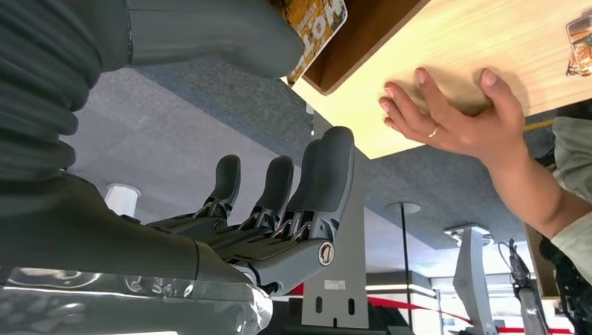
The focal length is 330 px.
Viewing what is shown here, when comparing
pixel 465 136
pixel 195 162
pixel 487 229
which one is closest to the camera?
pixel 465 136

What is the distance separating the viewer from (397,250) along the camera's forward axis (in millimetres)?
3958

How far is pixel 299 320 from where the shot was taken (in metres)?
1.027

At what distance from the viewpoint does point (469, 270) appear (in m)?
2.879

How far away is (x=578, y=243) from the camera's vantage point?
499 mm

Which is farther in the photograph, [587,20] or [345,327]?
[345,327]

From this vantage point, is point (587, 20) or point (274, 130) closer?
point (587, 20)

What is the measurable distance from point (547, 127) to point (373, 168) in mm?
963

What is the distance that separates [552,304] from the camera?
5.998 ft

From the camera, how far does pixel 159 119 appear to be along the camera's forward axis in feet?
5.824

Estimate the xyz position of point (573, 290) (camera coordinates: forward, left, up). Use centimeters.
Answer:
(137.2, -121.2, -53.7)

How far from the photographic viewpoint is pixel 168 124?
5.939 feet

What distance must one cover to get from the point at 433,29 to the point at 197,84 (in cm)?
139.4

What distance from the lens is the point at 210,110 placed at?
1.720 metres

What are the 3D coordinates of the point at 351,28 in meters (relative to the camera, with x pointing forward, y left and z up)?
(0.184, -0.032, 0.078)

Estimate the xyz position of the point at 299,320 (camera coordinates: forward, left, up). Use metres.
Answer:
(1.020, -0.012, -0.484)

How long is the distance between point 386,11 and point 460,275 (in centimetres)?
334.0

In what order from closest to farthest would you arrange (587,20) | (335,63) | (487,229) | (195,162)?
1. (335,63)
2. (587,20)
3. (195,162)
4. (487,229)

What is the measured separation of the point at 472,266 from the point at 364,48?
329.8 cm

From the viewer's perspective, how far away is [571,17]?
0.284m

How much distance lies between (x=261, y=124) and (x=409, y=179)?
1142 mm

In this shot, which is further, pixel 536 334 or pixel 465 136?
pixel 536 334

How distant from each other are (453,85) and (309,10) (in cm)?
26.6
